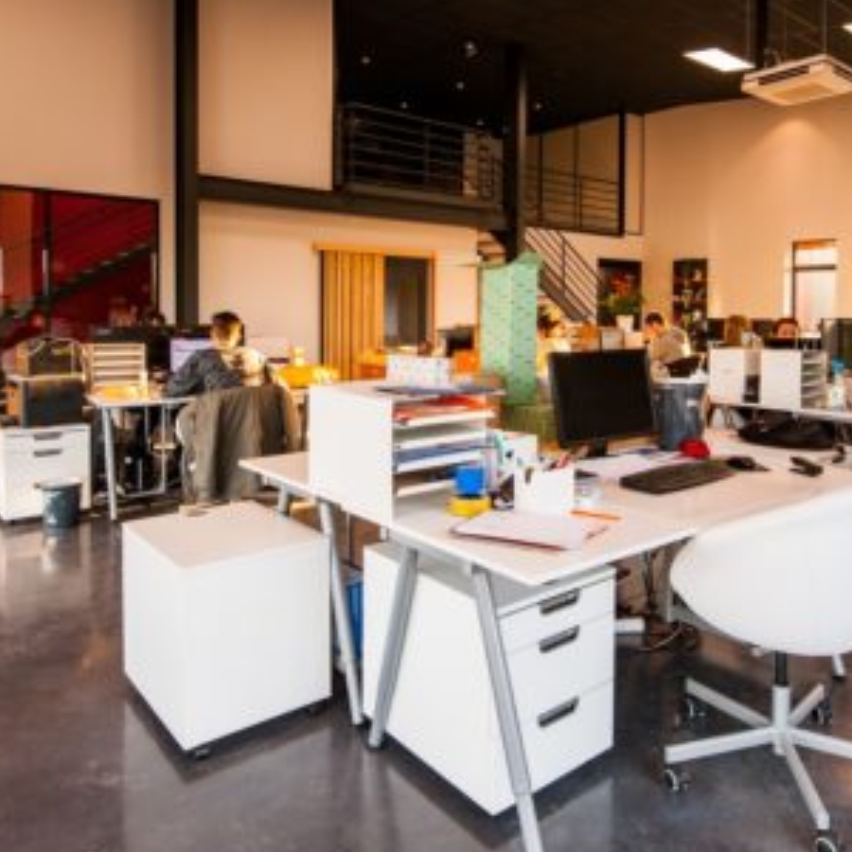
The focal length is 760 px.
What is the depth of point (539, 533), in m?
1.938
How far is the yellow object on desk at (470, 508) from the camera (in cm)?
210.9
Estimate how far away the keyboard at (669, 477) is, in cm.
253.7
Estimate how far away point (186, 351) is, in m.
5.309
